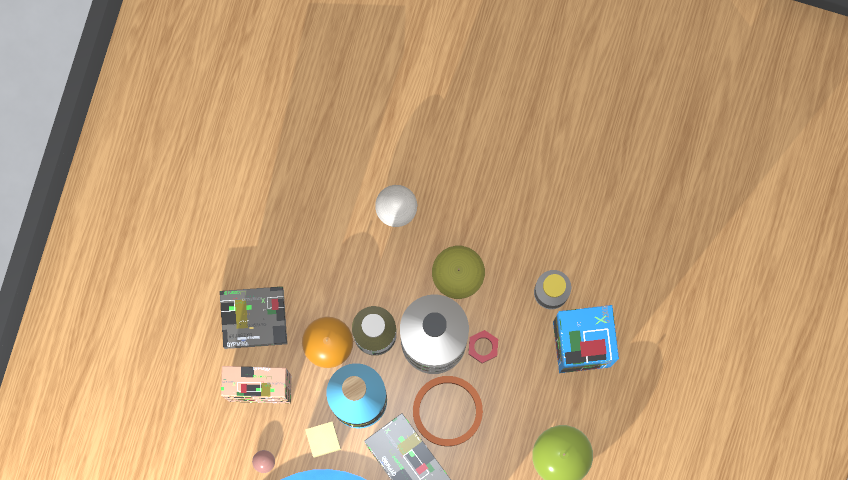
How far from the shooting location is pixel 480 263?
13.296 feet

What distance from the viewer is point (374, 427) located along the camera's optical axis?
408.0 centimetres

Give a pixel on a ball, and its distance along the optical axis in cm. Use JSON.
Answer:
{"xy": [396, 205], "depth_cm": 405.4}

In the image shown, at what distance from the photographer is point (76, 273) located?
13.456 feet

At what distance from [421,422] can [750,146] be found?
583mm

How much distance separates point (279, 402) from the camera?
4057 mm

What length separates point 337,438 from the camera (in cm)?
405.2

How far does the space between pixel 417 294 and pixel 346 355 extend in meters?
0.135

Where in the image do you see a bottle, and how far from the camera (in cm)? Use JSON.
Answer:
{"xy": [434, 333], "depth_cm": 378.2}

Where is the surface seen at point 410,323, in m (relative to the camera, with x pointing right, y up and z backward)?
(-0.017, -0.105, -3.837)

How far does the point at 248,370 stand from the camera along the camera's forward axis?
12.843 ft

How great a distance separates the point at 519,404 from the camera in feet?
13.397

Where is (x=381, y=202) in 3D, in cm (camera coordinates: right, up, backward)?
(-5.7, 5.0, -406.2)

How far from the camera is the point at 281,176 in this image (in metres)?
4.115

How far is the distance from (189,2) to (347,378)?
25.55 inches

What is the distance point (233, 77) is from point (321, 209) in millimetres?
217
